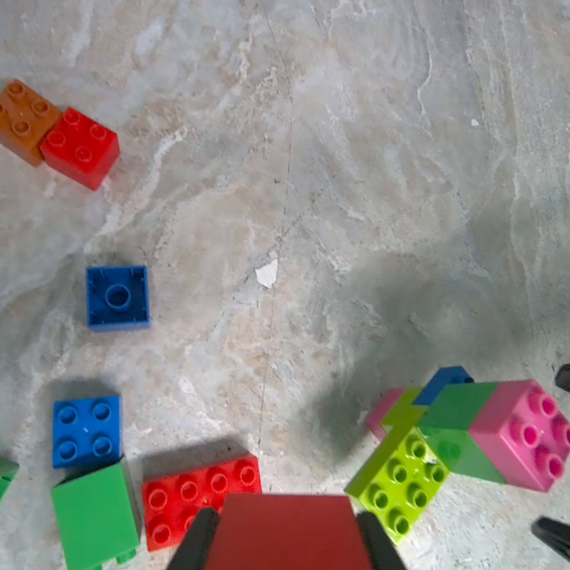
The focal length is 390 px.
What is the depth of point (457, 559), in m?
0.266
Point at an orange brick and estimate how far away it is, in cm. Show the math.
Location: (20, 116)
Endpoints: (4, 145), (40, 95)
Apparent size = sqrt((40 - 4)**2 + (145 - 95)**2) = 62 px
Actual size ~ 3.5 cm
Distance = focal length * actual size / apparent size = 390 * 3.5 / 62 = 22.0 cm
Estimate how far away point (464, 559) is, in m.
0.267
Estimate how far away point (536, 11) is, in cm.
41.4
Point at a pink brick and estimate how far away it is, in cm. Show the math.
Location: (526, 437)
Endpoints: (492, 462), (558, 409)
Apparent size = sqrt((558 - 492)**2 + (462 - 409)**2) = 85 px
Actual size ~ 3.4 cm
Distance = focal length * actual size / apparent size = 390 * 3.4 / 85 = 15.6 cm
